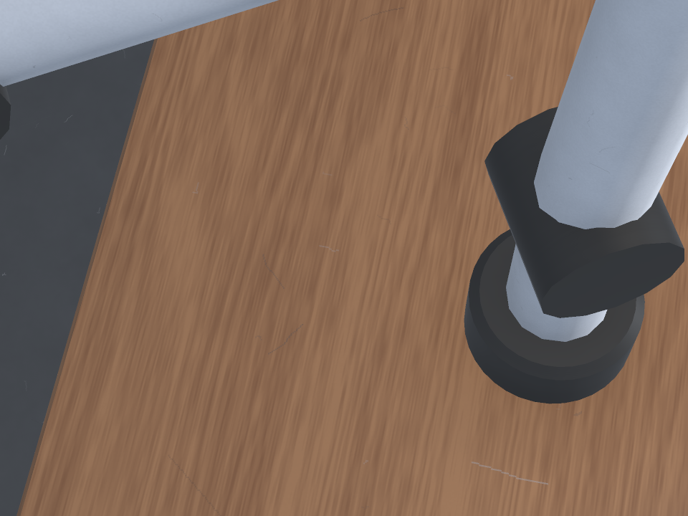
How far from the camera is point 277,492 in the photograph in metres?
0.63

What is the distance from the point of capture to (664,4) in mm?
415

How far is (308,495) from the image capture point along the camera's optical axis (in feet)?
2.05

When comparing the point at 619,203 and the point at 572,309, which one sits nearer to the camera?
the point at 619,203

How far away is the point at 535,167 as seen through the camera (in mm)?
540

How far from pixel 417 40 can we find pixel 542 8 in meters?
0.06

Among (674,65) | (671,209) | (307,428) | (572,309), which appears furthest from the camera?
(671,209)

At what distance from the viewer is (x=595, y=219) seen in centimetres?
52.0

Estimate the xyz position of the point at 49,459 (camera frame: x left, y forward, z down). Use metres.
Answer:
(0.118, 0.632, 0.081)

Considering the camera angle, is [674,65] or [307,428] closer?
[674,65]

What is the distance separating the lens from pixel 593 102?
46.9 cm

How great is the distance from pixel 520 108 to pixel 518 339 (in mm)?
130

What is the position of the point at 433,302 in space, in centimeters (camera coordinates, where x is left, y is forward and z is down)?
(-3.7, 66.1, 1.9)

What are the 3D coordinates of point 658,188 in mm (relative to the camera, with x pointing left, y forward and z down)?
(-103, 518, -23)

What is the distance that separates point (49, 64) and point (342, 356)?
0.876 ft

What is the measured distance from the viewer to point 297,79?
70.7cm

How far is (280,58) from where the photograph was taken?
711mm

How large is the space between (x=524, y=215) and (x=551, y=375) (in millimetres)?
94

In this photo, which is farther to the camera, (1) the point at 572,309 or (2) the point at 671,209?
(2) the point at 671,209

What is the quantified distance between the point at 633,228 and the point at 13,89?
1291mm

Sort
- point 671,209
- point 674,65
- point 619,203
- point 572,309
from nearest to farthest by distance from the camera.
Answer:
point 674,65 < point 619,203 < point 572,309 < point 671,209

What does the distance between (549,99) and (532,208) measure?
0.566ft

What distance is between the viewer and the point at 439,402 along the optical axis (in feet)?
2.11
